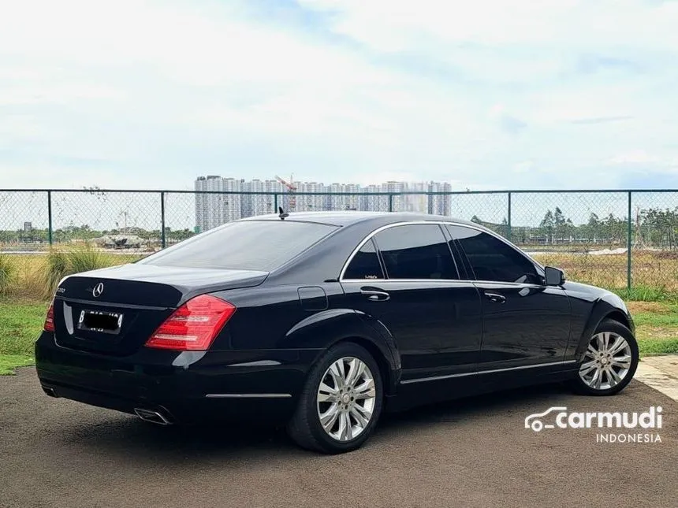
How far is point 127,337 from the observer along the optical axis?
5242 millimetres

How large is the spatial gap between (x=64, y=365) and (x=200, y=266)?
1.10m

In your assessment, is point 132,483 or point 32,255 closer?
point 132,483

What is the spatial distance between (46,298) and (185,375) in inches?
459

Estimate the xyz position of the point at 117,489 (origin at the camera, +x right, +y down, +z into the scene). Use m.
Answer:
(-1.25, 1.33, 4.88)

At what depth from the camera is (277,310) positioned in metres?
5.35

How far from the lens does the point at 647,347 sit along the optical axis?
1061cm

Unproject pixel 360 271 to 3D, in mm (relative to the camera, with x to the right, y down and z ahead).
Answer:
(149, 119, 5934)

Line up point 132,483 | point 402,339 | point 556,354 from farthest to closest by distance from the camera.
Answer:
point 556,354 > point 402,339 > point 132,483

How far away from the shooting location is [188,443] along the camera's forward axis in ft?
19.5

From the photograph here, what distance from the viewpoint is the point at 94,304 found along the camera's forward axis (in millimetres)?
5504

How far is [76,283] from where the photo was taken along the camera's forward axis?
225 inches

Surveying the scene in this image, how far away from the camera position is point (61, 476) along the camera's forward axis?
5.15 m

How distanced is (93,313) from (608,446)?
11.7 ft

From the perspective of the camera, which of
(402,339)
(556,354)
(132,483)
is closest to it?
(132,483)

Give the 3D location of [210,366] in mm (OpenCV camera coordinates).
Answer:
(-759, 664, 5098)

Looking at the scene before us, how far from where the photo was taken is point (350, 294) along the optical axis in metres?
5.73

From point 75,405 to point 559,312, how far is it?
4089 mm

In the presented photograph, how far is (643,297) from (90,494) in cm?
1394

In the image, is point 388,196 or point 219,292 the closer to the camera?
point 219,292

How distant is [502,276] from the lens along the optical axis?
22.9 feet

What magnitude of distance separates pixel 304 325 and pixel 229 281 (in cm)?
55

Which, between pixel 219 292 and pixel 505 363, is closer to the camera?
pixel 219 292
